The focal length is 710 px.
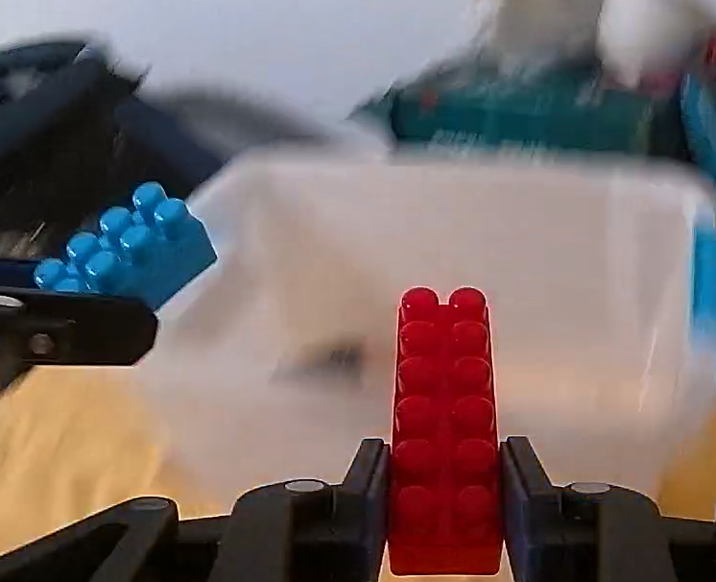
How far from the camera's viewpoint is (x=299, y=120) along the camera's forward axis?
3.395 feet

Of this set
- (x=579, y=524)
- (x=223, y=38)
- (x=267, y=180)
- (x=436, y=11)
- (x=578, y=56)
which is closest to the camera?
(x=579, y=524)

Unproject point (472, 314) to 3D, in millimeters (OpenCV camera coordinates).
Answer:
(24, 5, 146)

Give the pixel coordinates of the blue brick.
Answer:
(129, 247)

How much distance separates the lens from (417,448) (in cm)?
12.3

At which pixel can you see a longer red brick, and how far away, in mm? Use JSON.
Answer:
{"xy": [445, 432], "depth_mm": 127}

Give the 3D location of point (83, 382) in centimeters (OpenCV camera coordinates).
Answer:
(-19.3, 6.3, 47.1)

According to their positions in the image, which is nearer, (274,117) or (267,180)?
(267,180)

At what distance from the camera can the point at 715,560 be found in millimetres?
82

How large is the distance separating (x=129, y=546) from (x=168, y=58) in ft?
3.86

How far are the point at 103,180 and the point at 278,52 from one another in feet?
1.18

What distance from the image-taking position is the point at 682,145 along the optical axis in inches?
21.57

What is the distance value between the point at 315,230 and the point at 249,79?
712mm

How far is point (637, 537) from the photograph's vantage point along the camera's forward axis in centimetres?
8.0

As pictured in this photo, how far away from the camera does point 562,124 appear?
1.873 ft

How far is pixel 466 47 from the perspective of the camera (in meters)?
0.65

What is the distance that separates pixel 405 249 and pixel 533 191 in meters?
0.08

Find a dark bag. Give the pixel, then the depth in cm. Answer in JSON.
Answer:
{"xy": [2, 115], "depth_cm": 61.8}

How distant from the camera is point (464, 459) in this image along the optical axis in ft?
0.39

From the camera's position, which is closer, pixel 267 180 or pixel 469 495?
pixel 469 495
